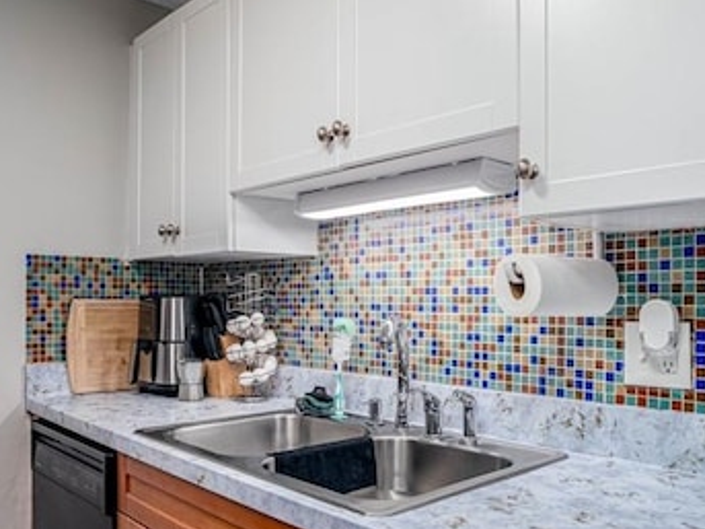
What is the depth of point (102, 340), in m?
2.289
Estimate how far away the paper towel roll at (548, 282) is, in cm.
119.8
